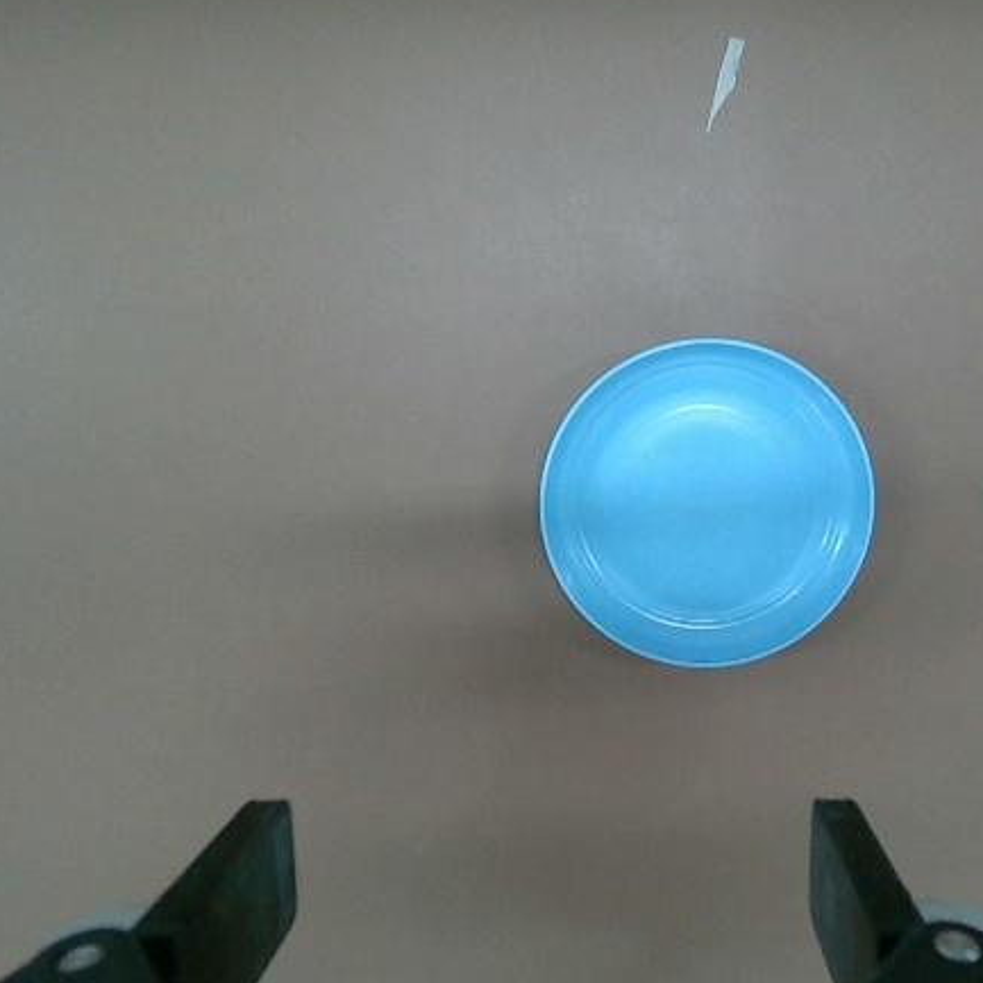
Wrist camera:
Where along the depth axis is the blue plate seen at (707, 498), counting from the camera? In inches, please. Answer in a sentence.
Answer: From where the picture was taken, the blue plate seen at (707, 498) is about 21.3 in away.
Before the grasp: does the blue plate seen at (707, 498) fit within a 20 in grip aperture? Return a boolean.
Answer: True
